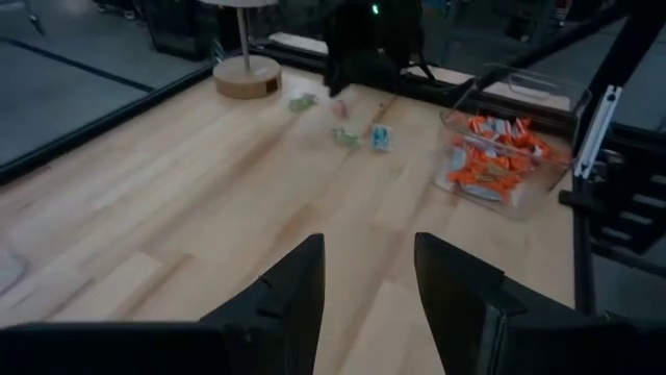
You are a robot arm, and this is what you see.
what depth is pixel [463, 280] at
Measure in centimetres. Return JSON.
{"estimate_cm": 7.2}
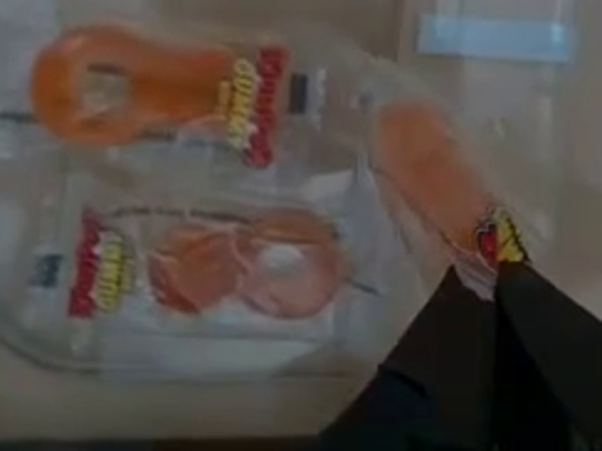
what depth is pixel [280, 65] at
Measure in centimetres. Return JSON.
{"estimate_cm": 17.1}
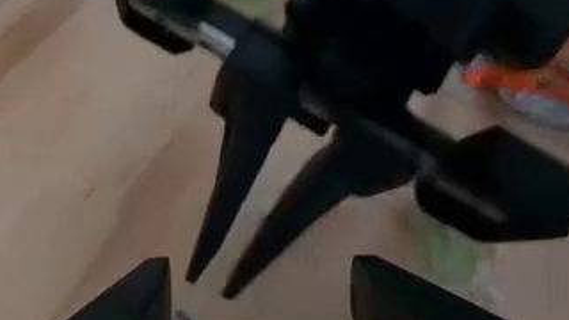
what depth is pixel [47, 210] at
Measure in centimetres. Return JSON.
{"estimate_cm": 26.6}
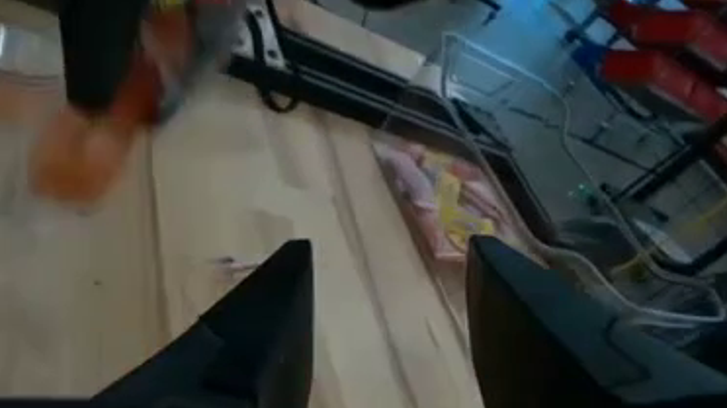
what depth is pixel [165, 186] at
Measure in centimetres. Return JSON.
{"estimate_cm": 34.9}
